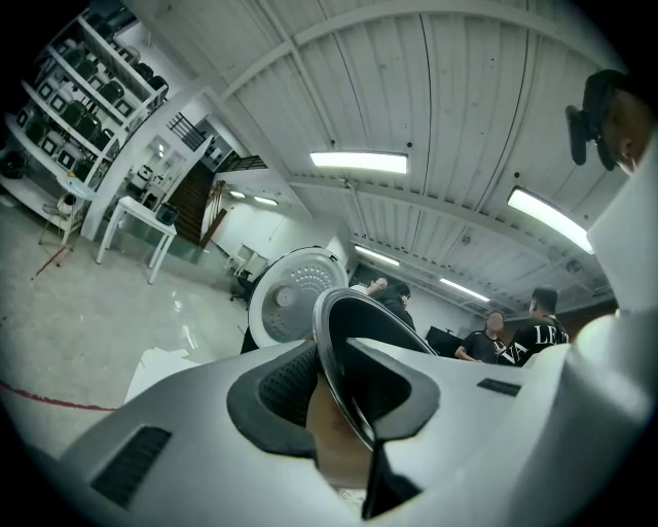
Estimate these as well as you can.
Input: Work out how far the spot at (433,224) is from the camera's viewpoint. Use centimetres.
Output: 228.4 cm
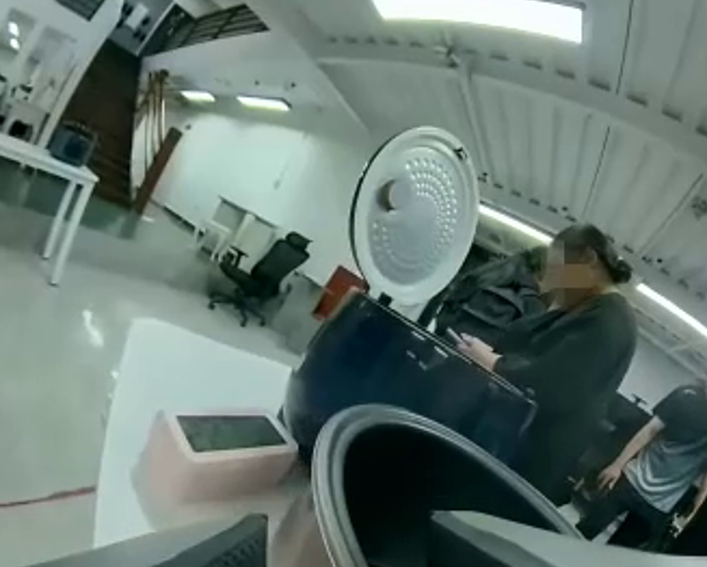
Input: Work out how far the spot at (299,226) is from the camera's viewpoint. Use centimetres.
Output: 406.7 cm
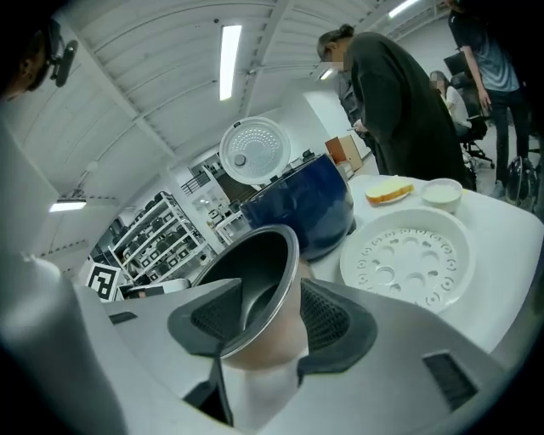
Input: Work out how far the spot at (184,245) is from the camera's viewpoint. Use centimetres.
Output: 241.9 cm
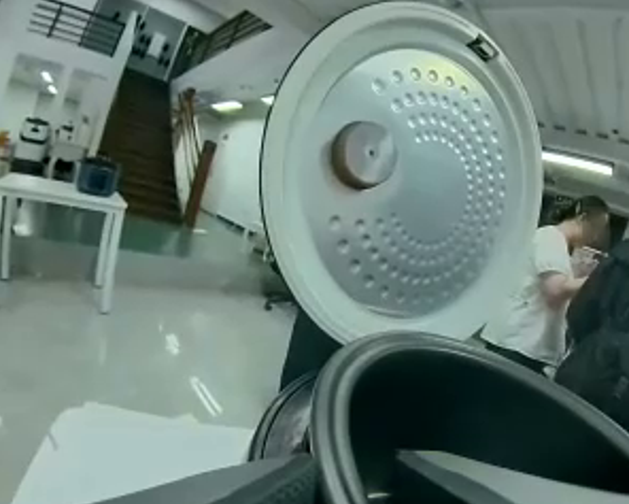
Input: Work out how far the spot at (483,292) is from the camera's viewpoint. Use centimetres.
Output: 27.2 cm
